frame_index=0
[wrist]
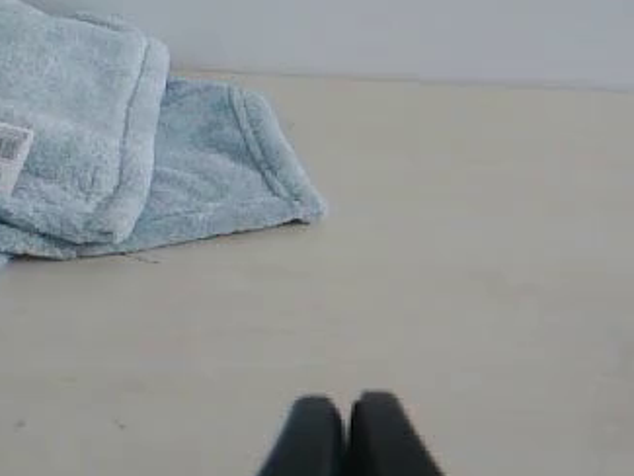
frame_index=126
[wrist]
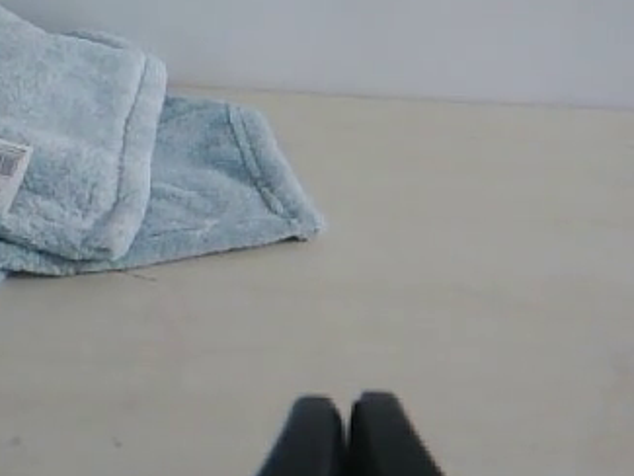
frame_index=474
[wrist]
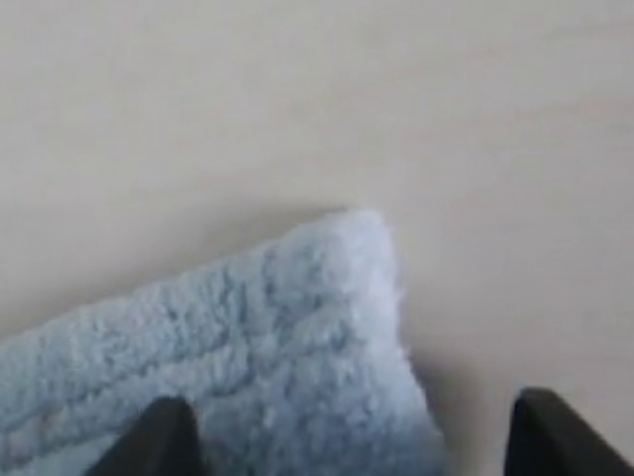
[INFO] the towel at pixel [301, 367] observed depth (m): 0.125
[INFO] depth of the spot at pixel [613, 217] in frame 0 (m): 0.531
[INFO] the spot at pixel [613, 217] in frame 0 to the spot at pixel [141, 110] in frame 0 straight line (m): 0.272
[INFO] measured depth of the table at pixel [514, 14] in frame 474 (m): 0.114
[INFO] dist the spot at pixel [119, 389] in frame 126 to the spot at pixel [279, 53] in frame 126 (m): 0.333
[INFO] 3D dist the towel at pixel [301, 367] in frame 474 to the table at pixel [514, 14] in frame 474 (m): 0.052
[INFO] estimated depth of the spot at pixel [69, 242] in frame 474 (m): 0.150
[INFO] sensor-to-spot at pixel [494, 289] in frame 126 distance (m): 0.483
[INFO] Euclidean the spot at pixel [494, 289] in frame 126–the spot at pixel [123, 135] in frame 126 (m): 0.221
